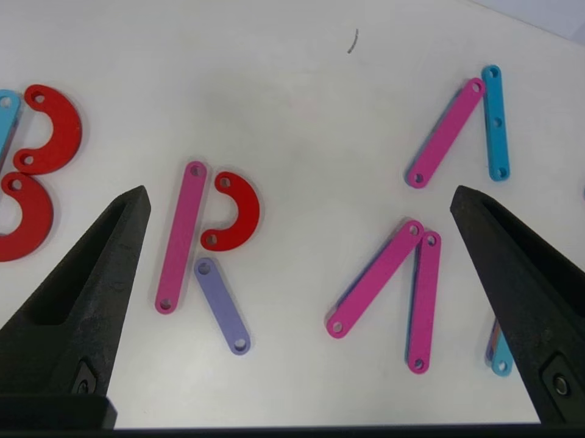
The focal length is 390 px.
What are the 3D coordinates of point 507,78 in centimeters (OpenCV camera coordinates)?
(22.1, -14.5, 41.3)

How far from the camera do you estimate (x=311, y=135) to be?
0.36 meters

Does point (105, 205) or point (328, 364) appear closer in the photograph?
point (105, 205)

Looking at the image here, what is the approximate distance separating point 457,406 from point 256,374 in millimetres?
195

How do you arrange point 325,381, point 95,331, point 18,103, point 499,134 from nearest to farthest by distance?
point 95,331 → point 18,103 → point 325,381 → point 499,134

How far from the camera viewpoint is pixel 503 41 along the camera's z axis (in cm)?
41.6

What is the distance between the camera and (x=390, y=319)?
1.196 ft

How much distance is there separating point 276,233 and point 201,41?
0.18 meters

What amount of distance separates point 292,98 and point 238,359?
234 mm

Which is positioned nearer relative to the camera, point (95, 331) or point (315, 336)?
point (95, 331)

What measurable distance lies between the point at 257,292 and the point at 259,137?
0.14 m

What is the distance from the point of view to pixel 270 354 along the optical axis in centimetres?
33.7

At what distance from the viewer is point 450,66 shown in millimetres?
398

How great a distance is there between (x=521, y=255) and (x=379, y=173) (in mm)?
284

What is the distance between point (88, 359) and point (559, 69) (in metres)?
0.52

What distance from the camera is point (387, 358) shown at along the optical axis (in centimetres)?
36.1

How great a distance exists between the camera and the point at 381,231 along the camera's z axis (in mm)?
368

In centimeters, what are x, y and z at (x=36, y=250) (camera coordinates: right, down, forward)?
(-20.1, 2.5, 29.8)

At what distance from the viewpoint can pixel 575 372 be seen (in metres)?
0.08

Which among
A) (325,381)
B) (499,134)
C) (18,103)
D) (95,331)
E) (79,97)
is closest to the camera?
(95,331)

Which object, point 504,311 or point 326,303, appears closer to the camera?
point 504,311

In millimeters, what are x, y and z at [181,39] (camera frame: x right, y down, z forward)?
(-97, -157, 337)

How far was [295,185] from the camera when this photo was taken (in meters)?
0.35
